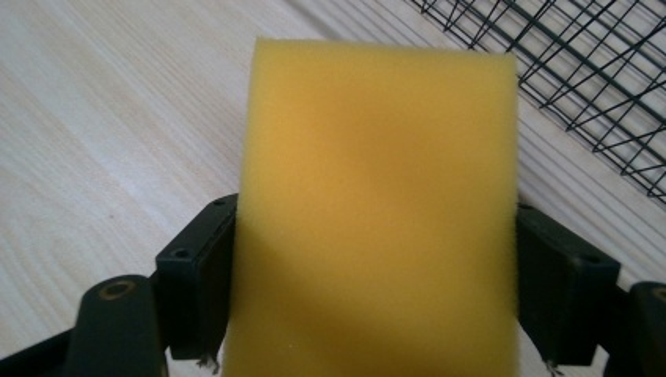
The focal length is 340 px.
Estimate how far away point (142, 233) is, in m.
0.14
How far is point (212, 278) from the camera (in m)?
0.07
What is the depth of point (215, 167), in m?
0.14
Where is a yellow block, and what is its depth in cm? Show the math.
Location: (373, 294)
Opposite edges: (239, 208), (514, 208)
Size in pixels = 514 - 239 = 275 px
Actual size ≈ 6.6 cm
Depth = focal length × actual size / size in pixels = 340 × 6.6 / 275 = 8.2 cm
